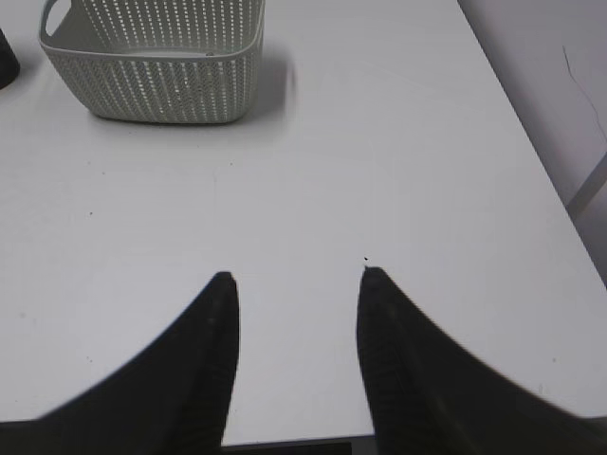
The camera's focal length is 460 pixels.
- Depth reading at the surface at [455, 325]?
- I'd say 0.353 m.
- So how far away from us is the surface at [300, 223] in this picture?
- 0.409 m or so.
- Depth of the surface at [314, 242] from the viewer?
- Estimated at 0.396 m.
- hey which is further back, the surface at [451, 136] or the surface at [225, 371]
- My answer is the surface at [451, 136].
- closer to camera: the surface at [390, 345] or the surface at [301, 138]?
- The surface at [390, 345], it seems.
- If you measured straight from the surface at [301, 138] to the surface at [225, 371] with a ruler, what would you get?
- Roughly 0.389 m.
